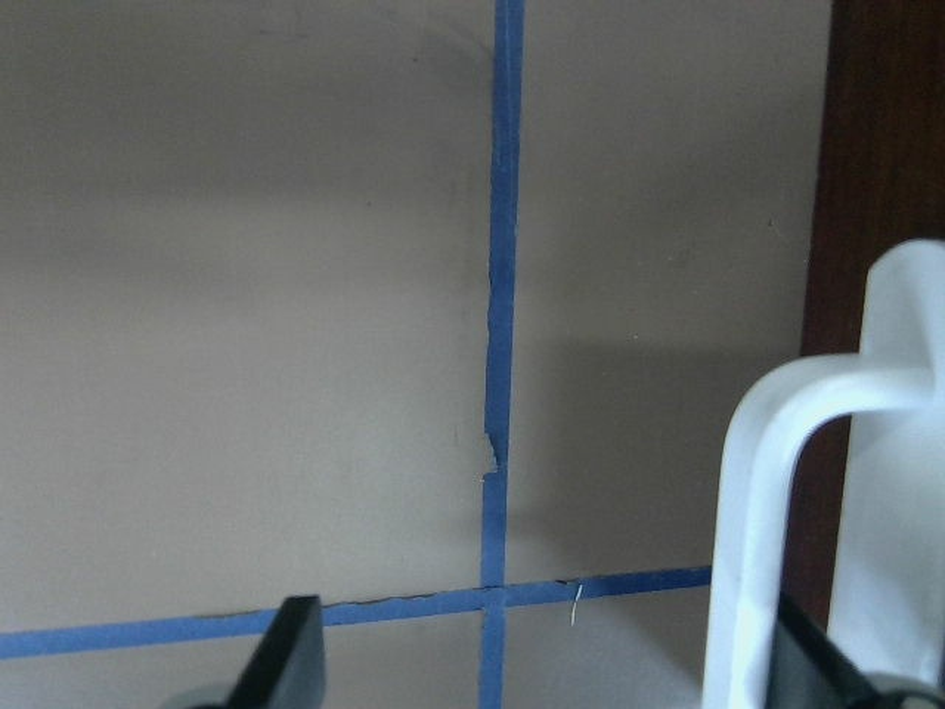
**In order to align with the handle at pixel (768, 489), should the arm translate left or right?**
Right.

